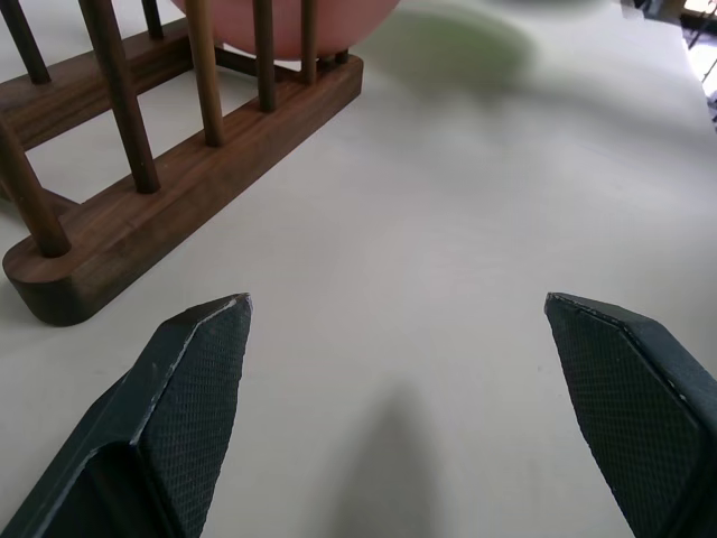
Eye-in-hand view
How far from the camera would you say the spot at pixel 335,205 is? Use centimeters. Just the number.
19.3
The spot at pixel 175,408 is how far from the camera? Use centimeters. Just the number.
6.5
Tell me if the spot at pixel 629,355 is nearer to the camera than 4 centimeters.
No
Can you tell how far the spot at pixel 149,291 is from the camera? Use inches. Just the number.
5.9
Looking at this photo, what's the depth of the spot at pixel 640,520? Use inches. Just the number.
2.7
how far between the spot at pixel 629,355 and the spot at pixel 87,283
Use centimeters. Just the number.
14.1
